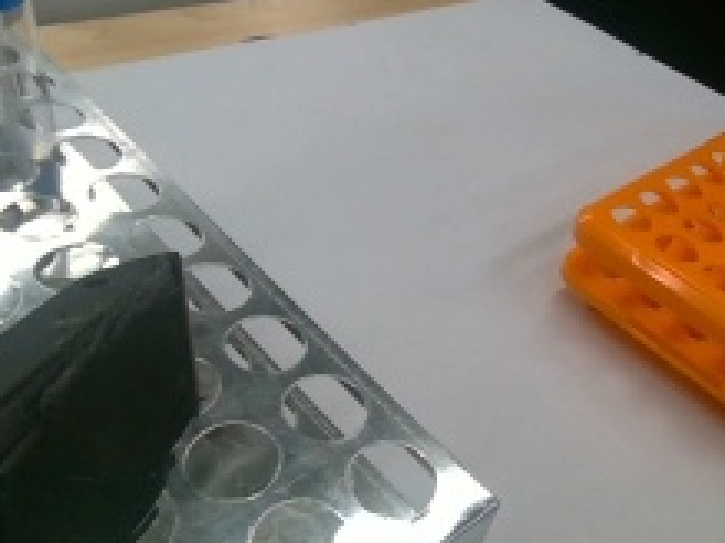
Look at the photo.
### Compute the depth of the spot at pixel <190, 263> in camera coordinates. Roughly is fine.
It's about 20 cm away.

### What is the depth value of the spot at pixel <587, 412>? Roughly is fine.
27 cm from the camera.

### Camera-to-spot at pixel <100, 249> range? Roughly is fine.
It's about 20 cm away.

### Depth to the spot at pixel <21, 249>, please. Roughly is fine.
About 19 cm.

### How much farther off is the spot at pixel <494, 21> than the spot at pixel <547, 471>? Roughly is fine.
The gap is 31 cm.

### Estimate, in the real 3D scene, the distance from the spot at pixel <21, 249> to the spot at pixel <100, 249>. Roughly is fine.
2 cm or so.

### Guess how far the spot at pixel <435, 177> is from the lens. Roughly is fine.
Its depth is about 38 cm.

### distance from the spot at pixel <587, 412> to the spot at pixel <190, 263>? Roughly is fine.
~16 cm

